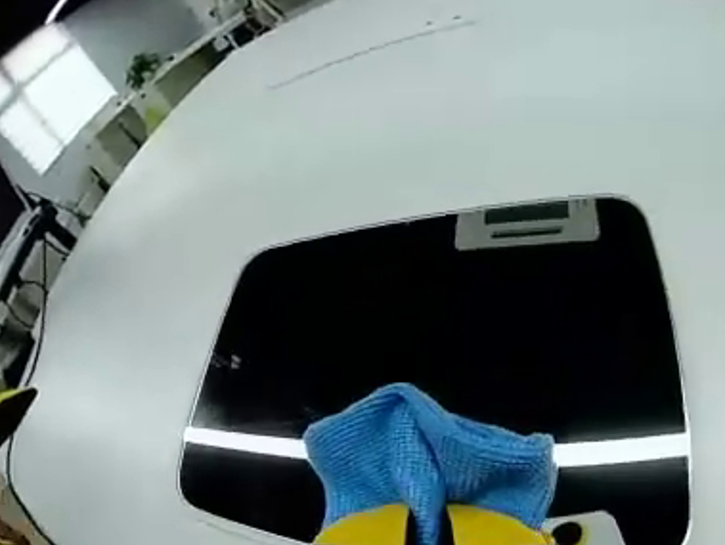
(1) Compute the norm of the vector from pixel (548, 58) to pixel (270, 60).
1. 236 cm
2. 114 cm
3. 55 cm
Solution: 3
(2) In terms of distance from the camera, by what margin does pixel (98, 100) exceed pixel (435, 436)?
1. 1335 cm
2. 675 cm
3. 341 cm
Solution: 3
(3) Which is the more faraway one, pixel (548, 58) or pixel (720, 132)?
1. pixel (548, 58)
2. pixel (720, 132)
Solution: 1
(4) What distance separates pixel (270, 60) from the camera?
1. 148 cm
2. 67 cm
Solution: 2
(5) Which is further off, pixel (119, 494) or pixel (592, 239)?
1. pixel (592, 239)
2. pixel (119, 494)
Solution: 2
